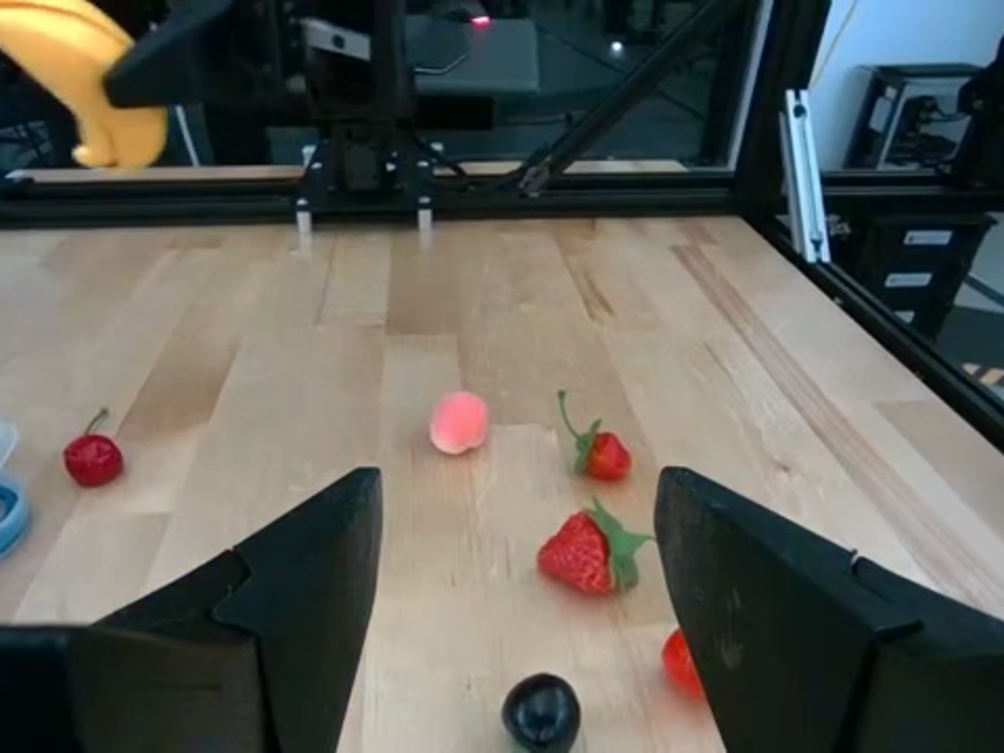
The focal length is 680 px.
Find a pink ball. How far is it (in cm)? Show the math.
Position in the image: (459, 427)
Opposite edges: (459, 392), (459, 452)
Size in the image = 452 - 392 = 60 px
Actual size ≈ 3.1 cm
Depth = focal length · actual size / size in the image = 680 · 3.1 / 60 = 35.1 cm
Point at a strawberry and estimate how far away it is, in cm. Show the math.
Position in the image: (588, 553)
Opposite edges: (559, 529), (635, 581)
Size in the image = √((635 - 559)² + (581 - 529)²) = 92 px
Actual size ≈ 3.7 cm
Depth = focal length · actual size / size in the image = 680 · 3.7 / 92 = 27.3 cm
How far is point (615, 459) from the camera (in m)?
0.328
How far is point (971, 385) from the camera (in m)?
0.401
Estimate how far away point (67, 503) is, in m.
0.316
